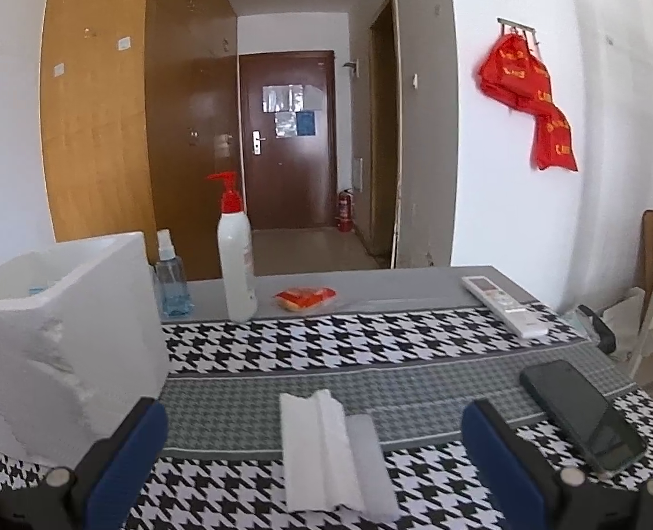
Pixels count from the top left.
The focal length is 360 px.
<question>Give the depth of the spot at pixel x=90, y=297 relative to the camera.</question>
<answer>0.7 feet</answer>
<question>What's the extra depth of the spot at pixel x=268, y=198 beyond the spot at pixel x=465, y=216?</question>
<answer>8.1 feet</answer>
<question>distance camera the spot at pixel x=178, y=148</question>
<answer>5.5 feet</answer>
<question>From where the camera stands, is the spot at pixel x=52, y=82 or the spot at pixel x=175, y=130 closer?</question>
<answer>The spot at pixel x=52, y=82</answer>
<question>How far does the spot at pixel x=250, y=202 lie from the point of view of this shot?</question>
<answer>12.6 feet</answer>
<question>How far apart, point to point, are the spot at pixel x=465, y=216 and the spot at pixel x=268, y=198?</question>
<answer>9.2 feet</answer>
